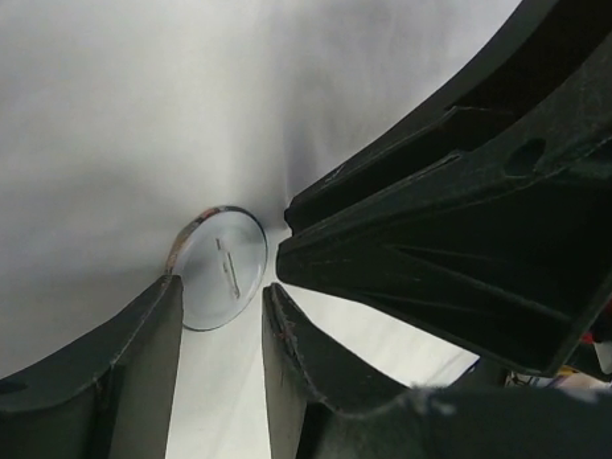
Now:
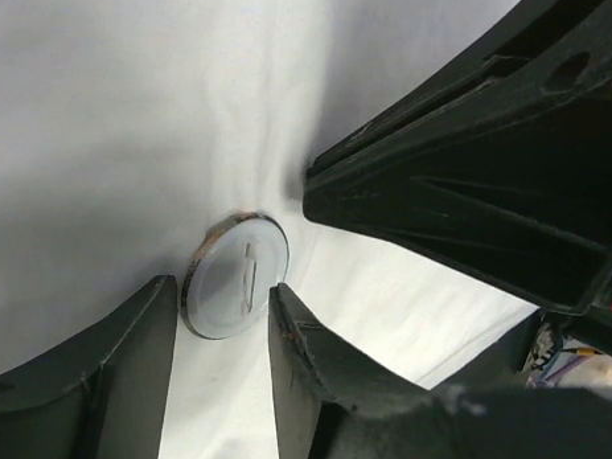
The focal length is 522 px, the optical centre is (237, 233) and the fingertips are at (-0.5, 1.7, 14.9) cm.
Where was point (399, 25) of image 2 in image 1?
[343, 81]
